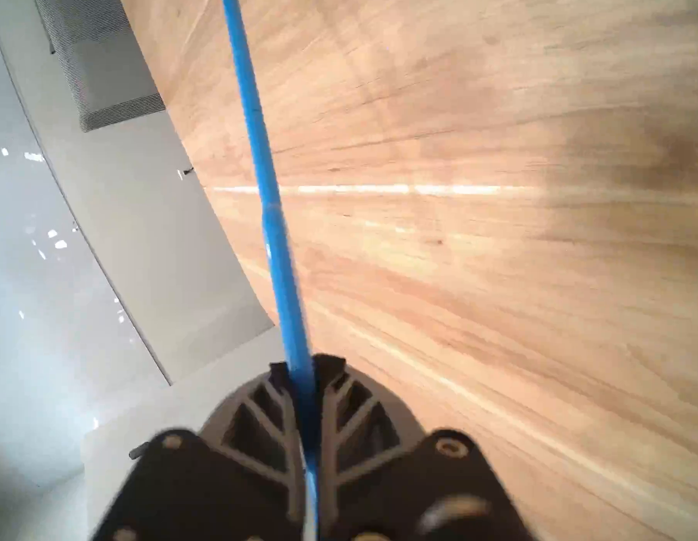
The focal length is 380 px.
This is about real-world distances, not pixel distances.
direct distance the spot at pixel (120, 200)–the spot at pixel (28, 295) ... 0.80 metres
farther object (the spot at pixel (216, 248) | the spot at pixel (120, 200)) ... the spot at pixel (216, 248)
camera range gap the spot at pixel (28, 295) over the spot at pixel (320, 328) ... 1.40 metres
